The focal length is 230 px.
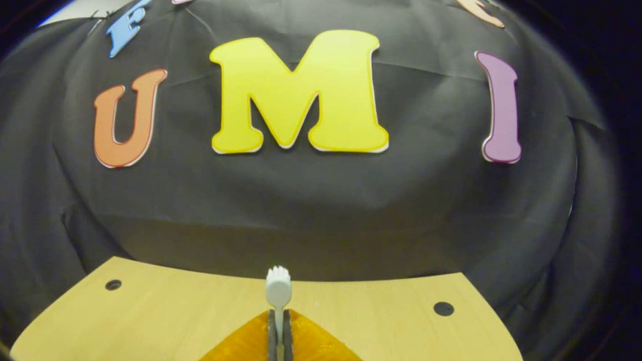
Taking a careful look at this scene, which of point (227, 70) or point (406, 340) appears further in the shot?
point (227, 70)

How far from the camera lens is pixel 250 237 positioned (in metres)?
0.460

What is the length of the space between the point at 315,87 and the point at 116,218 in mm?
612

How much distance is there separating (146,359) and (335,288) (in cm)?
43.6

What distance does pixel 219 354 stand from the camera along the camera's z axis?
67 mm

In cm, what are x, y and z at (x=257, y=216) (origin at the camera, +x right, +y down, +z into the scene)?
(-12.7, 7.8, 44.7)

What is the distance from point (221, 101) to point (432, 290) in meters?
0.663

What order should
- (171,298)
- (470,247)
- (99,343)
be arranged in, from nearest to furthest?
(99,343) → (171,298) → (470,247)

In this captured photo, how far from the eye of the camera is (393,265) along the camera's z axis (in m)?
0.487

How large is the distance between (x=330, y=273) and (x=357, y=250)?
0.306ft

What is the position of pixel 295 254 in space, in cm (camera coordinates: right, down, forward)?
(-5.3, 18.0, 47.5)

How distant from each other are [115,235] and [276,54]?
682 mm

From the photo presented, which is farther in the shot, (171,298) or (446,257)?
(446,257)

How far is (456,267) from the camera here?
50.1 centimetres

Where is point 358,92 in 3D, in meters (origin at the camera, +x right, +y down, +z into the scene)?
(0.078, -0.194, 0.419)

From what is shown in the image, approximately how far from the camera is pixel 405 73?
0.422 m

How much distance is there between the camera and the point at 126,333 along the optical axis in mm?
226

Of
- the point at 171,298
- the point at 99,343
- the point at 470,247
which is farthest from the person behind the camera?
the point at 470,247

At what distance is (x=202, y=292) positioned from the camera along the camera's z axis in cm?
41.8

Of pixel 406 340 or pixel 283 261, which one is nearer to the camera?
pixel 406 340

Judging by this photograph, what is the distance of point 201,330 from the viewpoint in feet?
0.970

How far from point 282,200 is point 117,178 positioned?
44.4cm

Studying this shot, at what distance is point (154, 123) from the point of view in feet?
1.421
